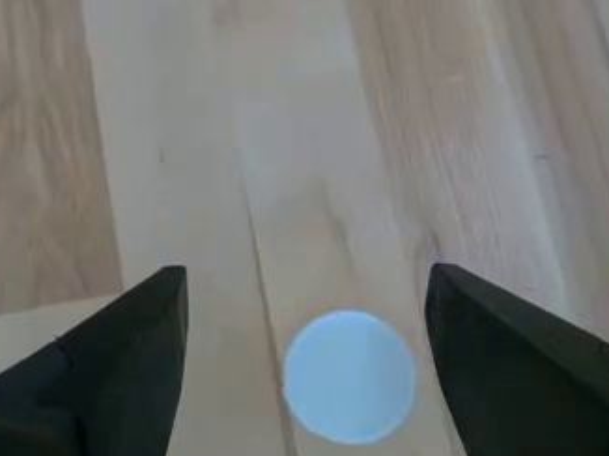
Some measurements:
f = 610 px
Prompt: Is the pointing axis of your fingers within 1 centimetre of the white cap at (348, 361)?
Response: No.

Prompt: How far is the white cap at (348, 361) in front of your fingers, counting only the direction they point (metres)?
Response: 0.006 metres.

